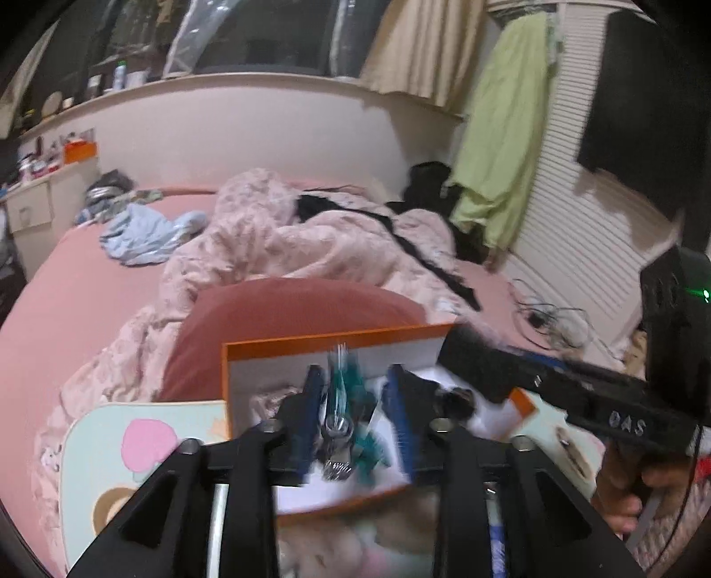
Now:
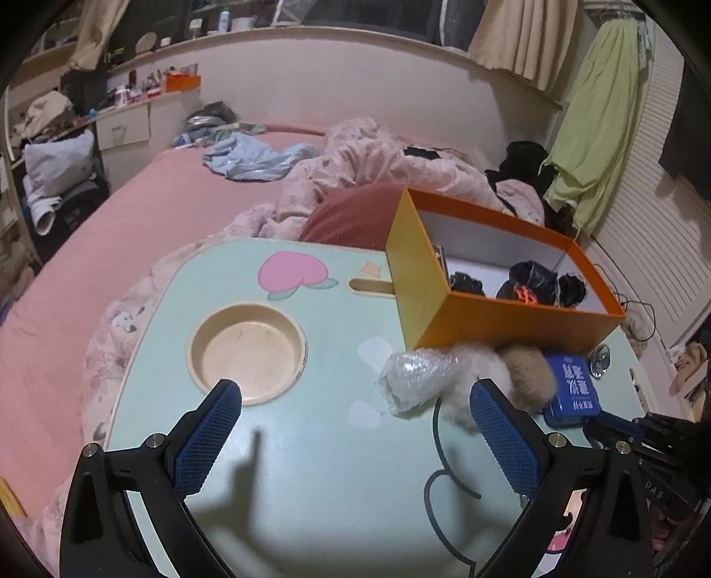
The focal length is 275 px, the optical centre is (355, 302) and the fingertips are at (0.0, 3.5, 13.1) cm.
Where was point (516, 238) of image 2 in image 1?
[377, 348]
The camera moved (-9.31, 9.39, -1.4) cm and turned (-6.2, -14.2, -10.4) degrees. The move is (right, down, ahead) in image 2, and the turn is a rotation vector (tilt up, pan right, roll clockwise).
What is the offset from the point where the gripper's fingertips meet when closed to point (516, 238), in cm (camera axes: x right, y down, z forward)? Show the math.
In image 1: (377, 348)
Lens distortion: too large to triangulate
Estimated depth ≈ 25.1 cm
Right of the camera ≈ 17.2 cm
Down from the camera ≈ -6.9 cm
Offset = (right, down, depth) − fingertips = (17.2, -6.9, 25.1) − (0.0, 3.5, 13.1) = (17.2, -10.4, 12.0) cm
Would closing now pinch that exact spot? no
